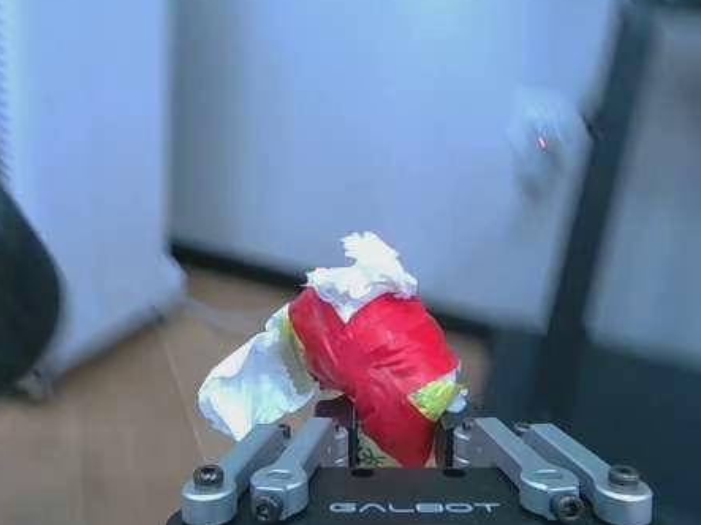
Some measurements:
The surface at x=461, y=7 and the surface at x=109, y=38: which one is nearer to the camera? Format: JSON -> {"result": "surface at x=109, y=38"}
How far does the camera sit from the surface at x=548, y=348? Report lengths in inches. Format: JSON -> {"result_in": 26.1}
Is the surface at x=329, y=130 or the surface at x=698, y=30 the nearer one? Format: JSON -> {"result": "surface at x=698, y=30"}
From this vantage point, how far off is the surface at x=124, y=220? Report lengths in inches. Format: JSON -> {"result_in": 32.4}
